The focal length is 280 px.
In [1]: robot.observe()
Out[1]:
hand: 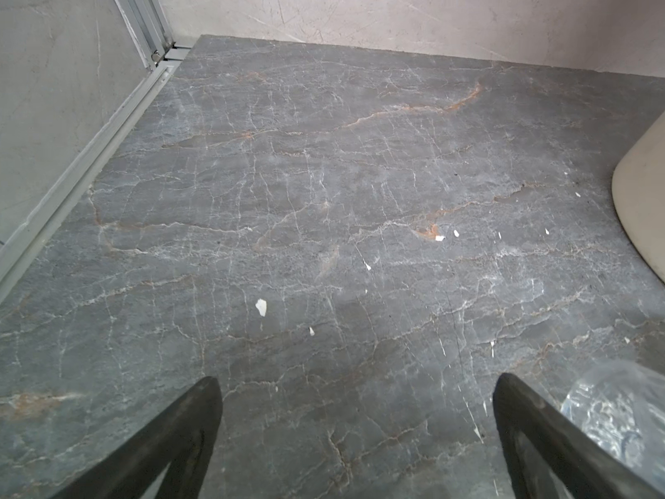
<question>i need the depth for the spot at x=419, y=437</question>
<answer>Around 140 mm.</answer>
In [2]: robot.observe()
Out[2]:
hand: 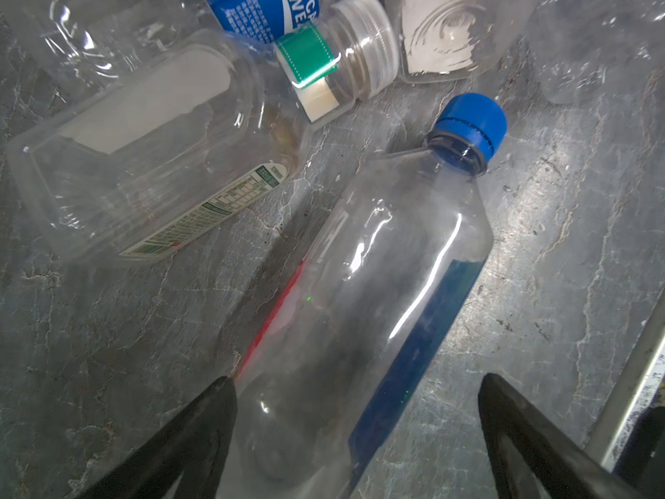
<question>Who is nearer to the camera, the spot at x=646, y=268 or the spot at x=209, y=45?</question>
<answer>Should be the spot at x=209, y=45.</answer>
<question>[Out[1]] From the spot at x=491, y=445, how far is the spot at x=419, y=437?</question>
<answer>Around 37 mm, point to point.</answer>
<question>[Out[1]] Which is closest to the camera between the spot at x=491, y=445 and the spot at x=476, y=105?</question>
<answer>It's the spot at x=491, y=445.</answer>
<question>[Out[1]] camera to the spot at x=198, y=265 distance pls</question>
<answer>That's 192 mm.</answer>
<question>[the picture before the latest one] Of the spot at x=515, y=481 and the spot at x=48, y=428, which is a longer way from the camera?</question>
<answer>The spot at x=48, y=428, I'd say.</answer>
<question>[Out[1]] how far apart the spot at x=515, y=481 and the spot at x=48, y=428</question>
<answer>About 202 mm apart.</answer>
